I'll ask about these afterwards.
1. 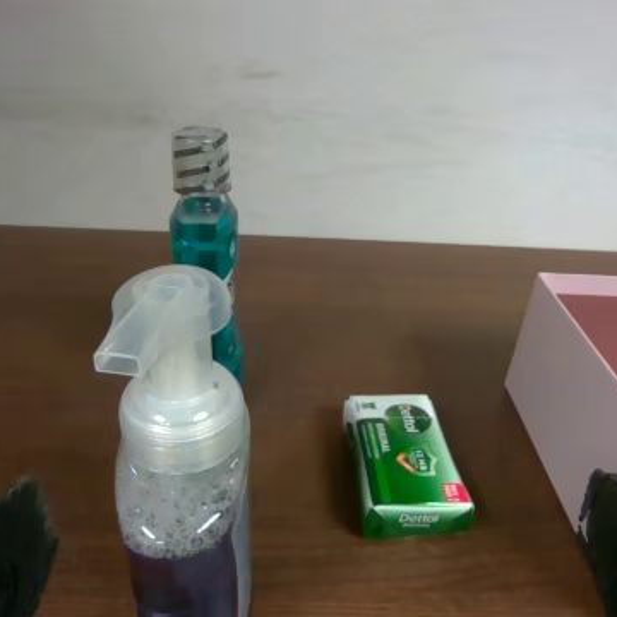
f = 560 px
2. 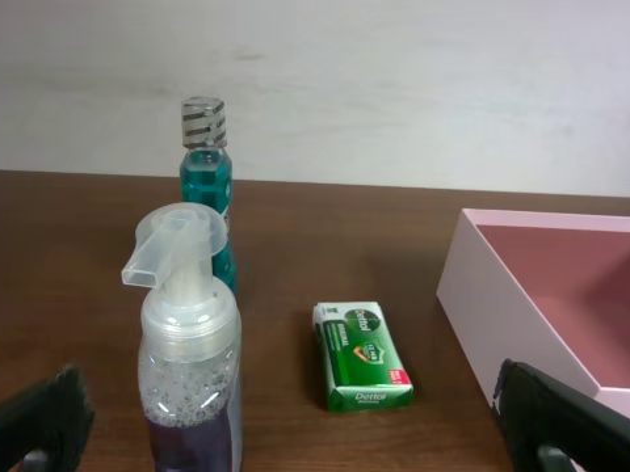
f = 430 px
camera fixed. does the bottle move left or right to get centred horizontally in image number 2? right
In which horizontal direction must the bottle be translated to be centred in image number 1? right
